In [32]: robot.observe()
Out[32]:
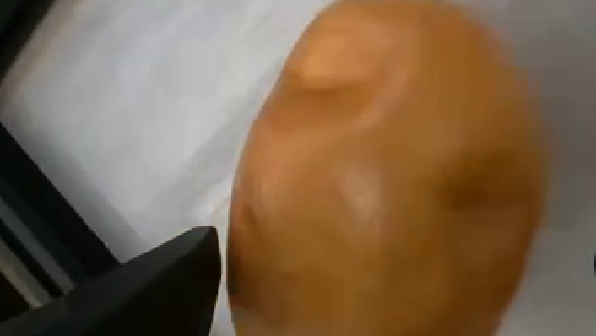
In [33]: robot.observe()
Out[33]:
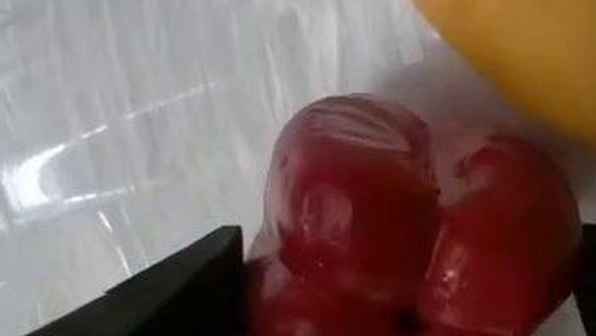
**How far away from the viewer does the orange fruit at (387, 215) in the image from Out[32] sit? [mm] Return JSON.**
{"result_mm": 81}

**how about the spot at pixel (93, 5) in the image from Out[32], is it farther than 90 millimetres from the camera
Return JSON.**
{"result": true}

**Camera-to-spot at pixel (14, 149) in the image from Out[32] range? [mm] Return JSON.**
{"result_mm": 203}

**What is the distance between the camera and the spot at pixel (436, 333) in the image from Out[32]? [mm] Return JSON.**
{"result_mm": 88}

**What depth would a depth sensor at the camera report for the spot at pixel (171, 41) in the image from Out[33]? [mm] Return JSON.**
{"result_mm": 178}

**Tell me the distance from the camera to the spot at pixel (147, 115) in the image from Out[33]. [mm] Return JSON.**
{"result_mm": 192}

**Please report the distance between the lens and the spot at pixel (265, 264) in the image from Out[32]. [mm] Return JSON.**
{"result_mm": 96}

